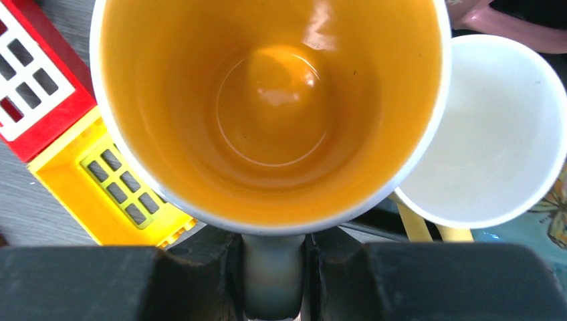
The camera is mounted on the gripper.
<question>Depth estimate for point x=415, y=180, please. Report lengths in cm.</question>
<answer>13.9 centimeters</answer>
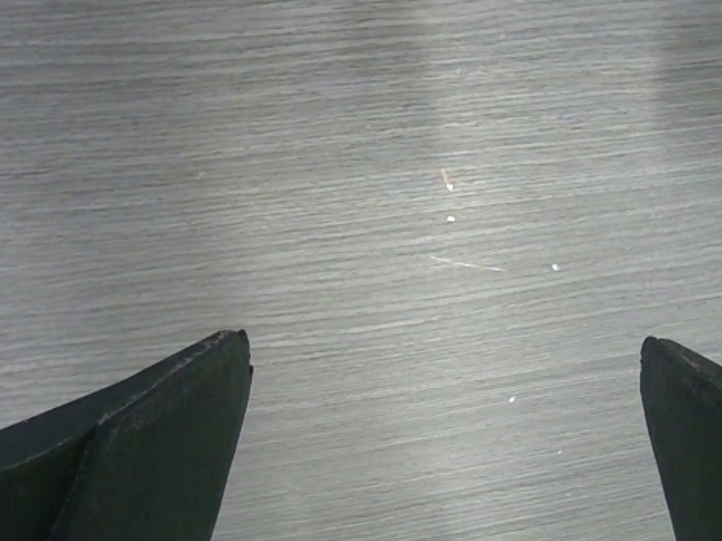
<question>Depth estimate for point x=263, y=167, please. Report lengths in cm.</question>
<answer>28.1 centimeters</answer>
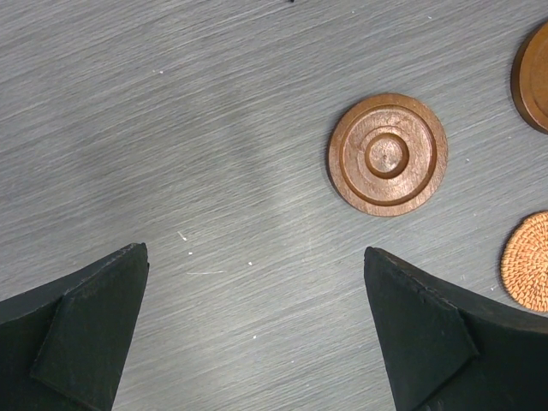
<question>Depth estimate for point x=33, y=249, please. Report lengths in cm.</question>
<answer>32.4 centimeters</answer>
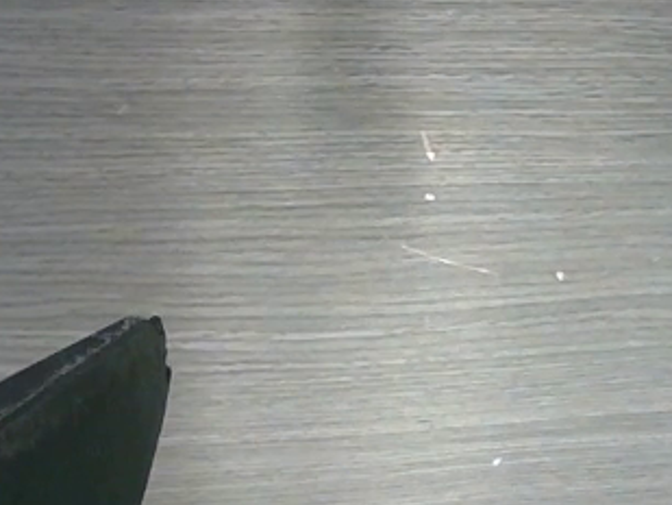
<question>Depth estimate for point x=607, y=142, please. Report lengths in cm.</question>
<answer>32.4 centimeters</answer>
